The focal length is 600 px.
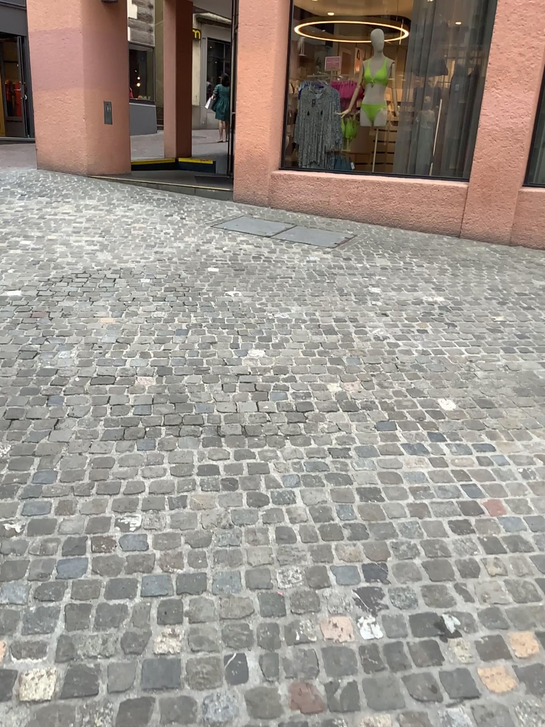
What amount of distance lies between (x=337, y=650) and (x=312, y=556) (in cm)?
36

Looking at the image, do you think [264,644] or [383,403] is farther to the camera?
[383,403]

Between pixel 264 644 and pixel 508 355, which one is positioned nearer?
pixel 264 644

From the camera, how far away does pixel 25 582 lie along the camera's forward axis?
1.87 metres

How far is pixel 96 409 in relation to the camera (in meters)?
2.88

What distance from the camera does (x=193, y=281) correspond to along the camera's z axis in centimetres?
461

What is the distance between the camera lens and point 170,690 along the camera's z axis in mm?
1591

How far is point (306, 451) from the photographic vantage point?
264 cm

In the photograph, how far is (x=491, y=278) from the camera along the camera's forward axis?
4.91 meters

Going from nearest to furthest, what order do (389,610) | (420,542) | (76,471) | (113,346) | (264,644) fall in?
(264,644), (389,610), (420,542), (76,471), (113,346)

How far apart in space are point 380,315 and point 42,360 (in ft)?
7.14

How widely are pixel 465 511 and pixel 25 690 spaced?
5.19 ft

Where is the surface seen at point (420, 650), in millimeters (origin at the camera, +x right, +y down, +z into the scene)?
(426, 844, 1729)

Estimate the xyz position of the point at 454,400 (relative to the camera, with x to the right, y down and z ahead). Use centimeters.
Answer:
(93, 23, 308)

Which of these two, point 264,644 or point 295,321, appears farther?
point 295,321

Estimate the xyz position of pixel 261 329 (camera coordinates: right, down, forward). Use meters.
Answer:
(-0.06, -0.17, 3.83)

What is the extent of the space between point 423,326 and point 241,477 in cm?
199

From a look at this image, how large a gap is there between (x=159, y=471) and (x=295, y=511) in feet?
1.94

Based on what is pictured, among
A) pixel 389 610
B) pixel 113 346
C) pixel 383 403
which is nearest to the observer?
pixel 389 610

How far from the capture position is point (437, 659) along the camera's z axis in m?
1.71

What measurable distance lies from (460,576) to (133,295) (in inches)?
118

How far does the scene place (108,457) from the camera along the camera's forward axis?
8.31 feet

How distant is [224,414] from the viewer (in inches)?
114
